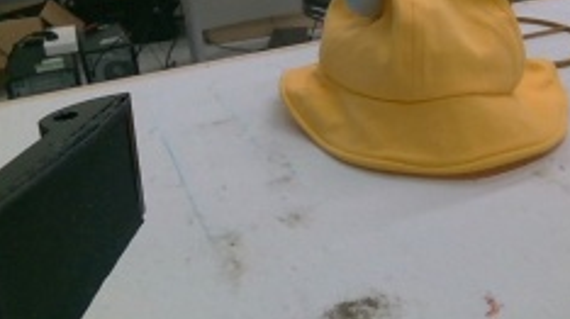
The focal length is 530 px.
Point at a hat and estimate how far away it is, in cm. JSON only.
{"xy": [425, 62], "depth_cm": 30.5}
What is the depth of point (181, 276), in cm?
23.8
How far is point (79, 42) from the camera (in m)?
1.616
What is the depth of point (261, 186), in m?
0.304
